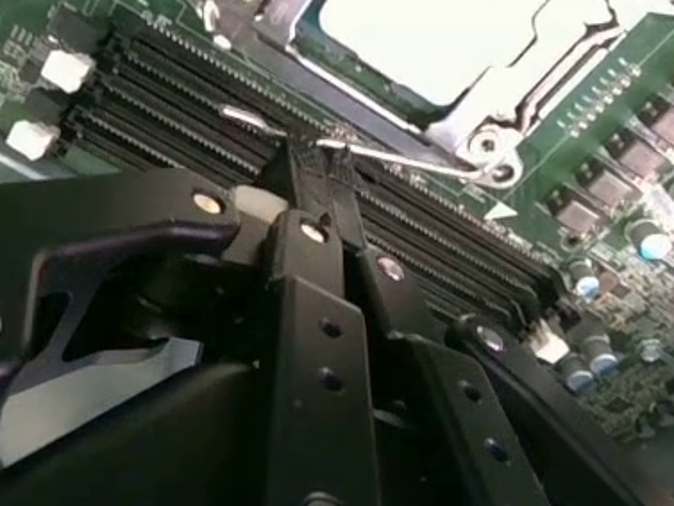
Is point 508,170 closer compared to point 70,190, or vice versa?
point 70,190

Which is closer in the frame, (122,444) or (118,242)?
(122,444)

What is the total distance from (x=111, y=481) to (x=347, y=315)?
0.143ft

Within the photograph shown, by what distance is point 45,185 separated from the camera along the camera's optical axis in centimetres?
9.1

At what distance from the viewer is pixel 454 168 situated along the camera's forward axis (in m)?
0.185

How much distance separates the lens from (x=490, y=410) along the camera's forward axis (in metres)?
0.096

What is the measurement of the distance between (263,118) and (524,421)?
0.098 meters

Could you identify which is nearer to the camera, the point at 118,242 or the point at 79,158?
the point at 118,242

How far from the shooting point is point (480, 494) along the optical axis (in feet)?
0.258

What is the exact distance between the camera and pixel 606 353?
0.722 feet

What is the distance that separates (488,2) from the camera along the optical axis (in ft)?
0.504

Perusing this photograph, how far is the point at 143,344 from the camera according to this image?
10.6cm

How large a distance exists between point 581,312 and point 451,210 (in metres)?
0.047

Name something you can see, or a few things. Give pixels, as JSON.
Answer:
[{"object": "thin wire lever", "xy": [404, 161]}]

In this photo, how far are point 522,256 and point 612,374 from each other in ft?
0.200

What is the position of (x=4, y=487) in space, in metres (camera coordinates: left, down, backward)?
(0.028, 0.020, -0.058)

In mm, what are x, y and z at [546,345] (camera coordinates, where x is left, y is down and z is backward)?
(-56, 25, -202)

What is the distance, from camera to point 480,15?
15.6 cm
